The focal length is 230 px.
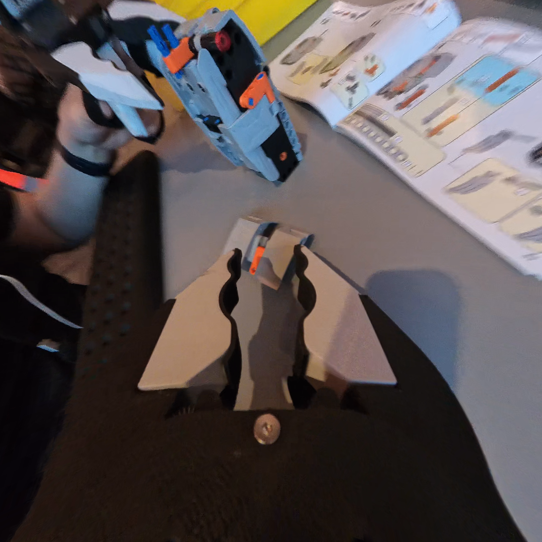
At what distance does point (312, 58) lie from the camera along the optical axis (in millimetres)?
262

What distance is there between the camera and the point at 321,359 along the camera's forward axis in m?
0.069

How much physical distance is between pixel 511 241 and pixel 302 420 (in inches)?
5.93

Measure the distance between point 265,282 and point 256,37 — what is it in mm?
373

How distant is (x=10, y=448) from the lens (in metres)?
0.196

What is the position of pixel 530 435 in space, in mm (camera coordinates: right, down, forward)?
(112, 71, 98)

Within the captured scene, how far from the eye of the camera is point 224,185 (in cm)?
25.2

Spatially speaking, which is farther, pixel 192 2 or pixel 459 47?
pixel 192 2

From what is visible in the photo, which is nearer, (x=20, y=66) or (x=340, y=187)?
(x=340, y=187)

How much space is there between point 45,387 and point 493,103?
440mm

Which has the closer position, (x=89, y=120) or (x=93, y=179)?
(x=89, y=120)

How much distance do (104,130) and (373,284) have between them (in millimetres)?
319

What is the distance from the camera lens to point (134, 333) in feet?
0.653

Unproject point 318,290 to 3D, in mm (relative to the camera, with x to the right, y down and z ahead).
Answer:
(20, 8, 97)

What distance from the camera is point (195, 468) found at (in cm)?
4.4

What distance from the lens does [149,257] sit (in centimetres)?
24.2

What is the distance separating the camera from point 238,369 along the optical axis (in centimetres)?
16.0
